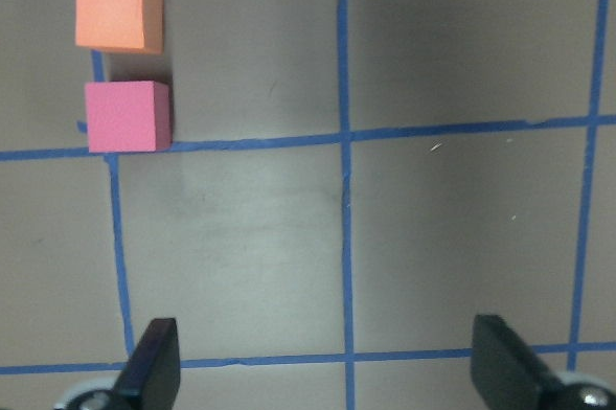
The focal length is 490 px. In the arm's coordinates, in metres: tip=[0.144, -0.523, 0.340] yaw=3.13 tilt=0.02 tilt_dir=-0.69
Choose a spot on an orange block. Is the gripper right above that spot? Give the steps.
Orange block: pixel (119, 1)
Going straight down, the gripper lands at: (314, 178)
Error right in the picture ≈ -0.160 m
Error up in the picture ≈ 0.159 m
Picture right, in the arm's axes = (cos(yaw), sin(yaw)) = (cos(3.13), sin(3.13)) = (-1.000, 0.012)
Picture up, in the arm's axes = (-sin(yaw), cos(yaw)) = (-0.012, -1.000)
Move = error right * picture right + error up * picture up = -0.160 * (-1.000, 0.012) + 0.159 * (-0.012, -1.000) = (0.158, -0.161) m
Goal = tip + move = (0.144, -0.523) + (0.158, -0.161) = (0.302, -0.684) m
Length of the move = sqrt(0.158^2 + (-0.161)^2) = 0.226 m
Lined up (within 0.02 m)? 0.226 >= 0.02, so no
